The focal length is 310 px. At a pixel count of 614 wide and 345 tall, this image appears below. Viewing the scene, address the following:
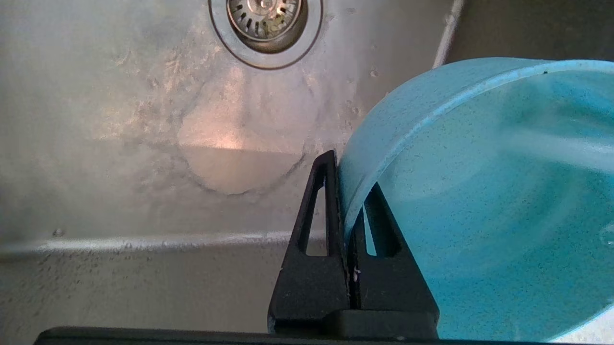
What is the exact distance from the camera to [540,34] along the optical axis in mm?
285

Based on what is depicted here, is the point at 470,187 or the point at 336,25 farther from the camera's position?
the point at 336,25

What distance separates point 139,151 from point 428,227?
26.8cm

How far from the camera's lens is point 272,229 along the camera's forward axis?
0.39 metres

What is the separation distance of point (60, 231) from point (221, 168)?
0.16m

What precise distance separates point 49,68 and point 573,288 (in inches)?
15.05

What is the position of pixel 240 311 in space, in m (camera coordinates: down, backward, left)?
(0.135, -0.311, 0.070)

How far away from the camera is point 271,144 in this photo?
35.5 centimetres

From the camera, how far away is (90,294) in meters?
0.28

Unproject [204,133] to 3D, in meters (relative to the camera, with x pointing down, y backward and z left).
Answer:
(-0.044, -0.317, 0.107)

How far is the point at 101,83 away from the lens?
0.27 m

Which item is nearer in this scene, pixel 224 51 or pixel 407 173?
pixel 407 173

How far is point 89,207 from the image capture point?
299 mm

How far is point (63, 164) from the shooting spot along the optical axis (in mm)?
281

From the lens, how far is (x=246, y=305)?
0.32 meters

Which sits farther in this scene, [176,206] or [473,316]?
[176,206]

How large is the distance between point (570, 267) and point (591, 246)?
0.041ft
